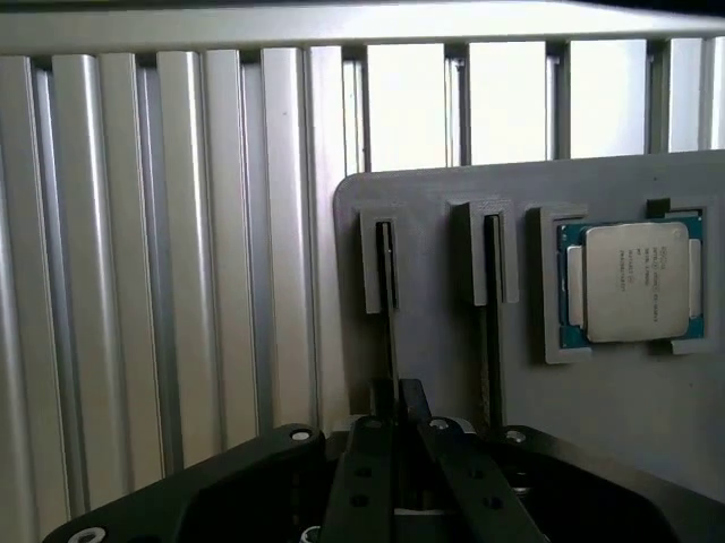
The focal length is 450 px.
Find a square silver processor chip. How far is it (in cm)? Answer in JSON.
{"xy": [638, 260], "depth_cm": 15.7}
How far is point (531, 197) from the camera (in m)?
0.17
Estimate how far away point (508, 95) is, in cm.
17.4
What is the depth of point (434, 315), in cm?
17.2
